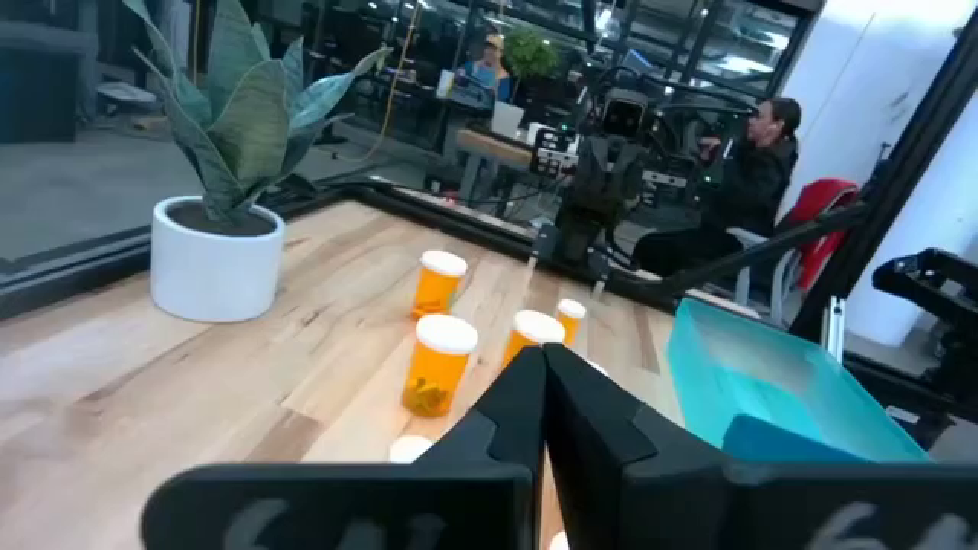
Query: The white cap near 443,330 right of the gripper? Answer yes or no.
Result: No
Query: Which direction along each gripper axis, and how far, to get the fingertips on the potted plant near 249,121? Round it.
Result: Left 0.18m / up 0.04m / forward 0.25m
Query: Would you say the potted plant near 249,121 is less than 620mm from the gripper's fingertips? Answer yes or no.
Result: Yes
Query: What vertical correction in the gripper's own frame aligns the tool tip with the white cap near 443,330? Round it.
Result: Down 0.11m
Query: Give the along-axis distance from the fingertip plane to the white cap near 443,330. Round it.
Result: 0.24m
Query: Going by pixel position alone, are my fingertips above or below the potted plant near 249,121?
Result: Below
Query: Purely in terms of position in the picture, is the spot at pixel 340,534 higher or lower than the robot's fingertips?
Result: Lower
